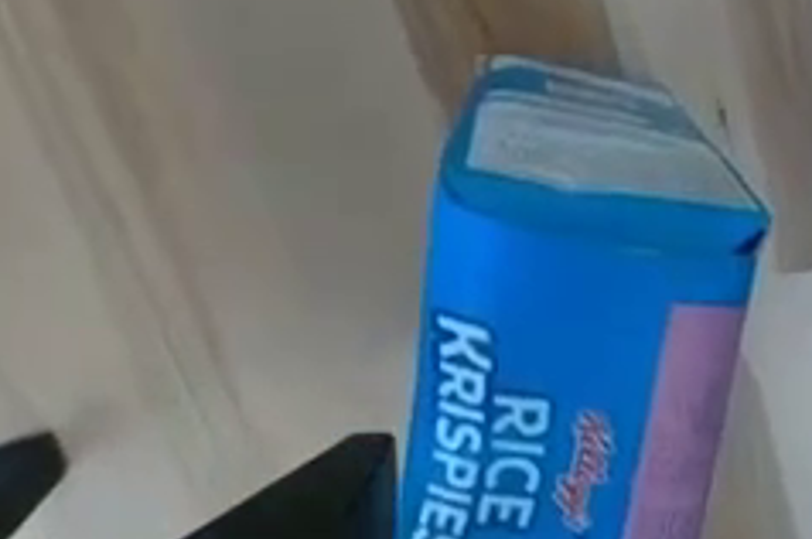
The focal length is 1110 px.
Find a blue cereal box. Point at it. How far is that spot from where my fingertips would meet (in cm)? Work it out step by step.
Where the fingertips would meet: pixel (665, 489), depth ≈ 11.0 cm
Blue cereal box: pixel (598, 233), depth ≈ 13.0 cm
Ahead = object depth - fingertip depth = 13.0 - 11.0 = 2.0 cm
Right of the fingertips ≈ -0.6 cm
Down from the fingertips ≈ -2.6 cm
Total distance = √(ahead² + right² + down²) = √(2.0² + (-0.6)² + (-2.6)²) = 3.3 cm
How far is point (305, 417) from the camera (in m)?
0.27
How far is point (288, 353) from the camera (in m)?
0.27
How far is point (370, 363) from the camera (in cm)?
26.8
